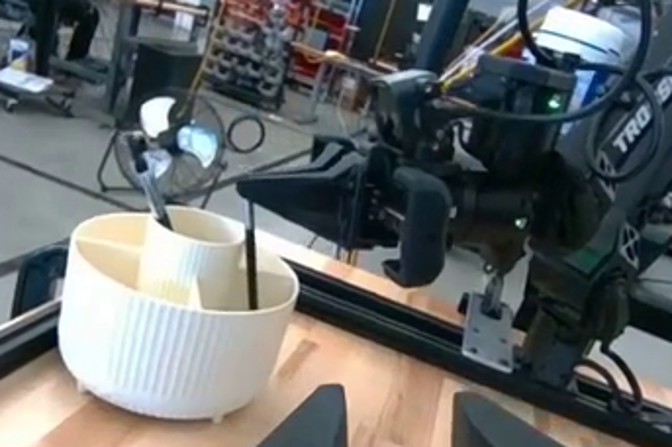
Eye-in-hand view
Input: Does the cream cup have to shift right or left so it's in the horizontal middle of the photo?
Output: Right.
Input: Would the cream cup be narrow enough to fit between fingers spread 30 cm apart?
Output: Yes.
Input: Using the wrist camera's axes, express the position of the cream cup at (177, 312) relative to the thin dark brush at (251, 265) as left/right, up/down and forward/back distances. In cm, please. A rough figure will do.
Output: Left by 3 cm, down by 3 cm, back by 7 cm.
